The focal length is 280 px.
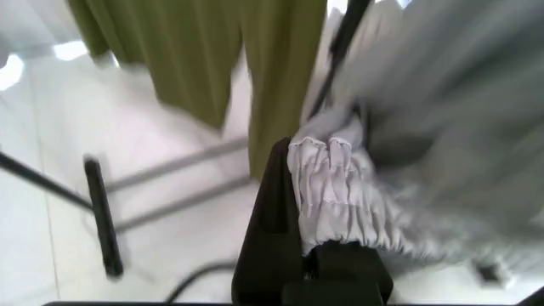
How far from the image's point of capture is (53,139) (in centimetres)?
94.6

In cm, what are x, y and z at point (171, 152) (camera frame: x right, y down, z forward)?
(-34.9, -0.6, 98.0)

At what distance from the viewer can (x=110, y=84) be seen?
3.520ft

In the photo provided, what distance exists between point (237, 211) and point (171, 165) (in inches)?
11.09

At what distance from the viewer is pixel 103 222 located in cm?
82.5

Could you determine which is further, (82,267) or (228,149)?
(228,149)

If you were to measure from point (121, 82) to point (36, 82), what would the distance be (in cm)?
30.5

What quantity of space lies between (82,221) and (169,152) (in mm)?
337

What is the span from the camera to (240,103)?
1103 mm

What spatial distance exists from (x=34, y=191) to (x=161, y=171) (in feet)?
1.266

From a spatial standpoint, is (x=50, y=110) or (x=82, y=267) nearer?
(x=82, y=267)

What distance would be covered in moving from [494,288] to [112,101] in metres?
1.499

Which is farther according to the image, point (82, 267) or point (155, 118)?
point (155, 118)

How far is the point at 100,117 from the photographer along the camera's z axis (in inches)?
39.55

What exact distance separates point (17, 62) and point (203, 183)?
34.38 inches

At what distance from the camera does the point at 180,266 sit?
2.740 ft

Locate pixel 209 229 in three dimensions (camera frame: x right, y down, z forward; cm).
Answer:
(-19.4, 24.5, 89.3)

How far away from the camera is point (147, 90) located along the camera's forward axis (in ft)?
3.550

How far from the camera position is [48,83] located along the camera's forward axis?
104.0 cm

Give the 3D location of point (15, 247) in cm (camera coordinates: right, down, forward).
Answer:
(-73.7, 27.1, 79.4)

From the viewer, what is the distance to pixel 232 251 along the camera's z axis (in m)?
0.870
